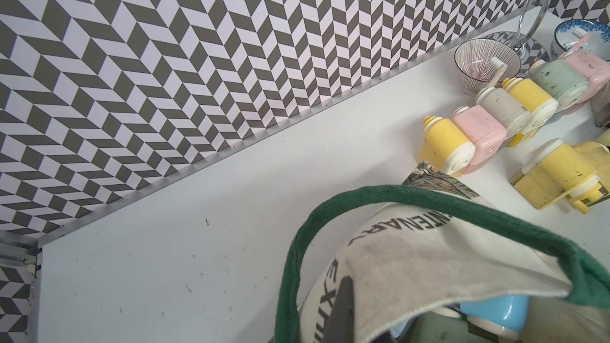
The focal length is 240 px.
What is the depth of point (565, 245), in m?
0.087
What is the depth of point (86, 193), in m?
0.414
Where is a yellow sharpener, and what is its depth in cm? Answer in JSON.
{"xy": [559, 174], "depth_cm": 32.9}
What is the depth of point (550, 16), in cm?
63.1
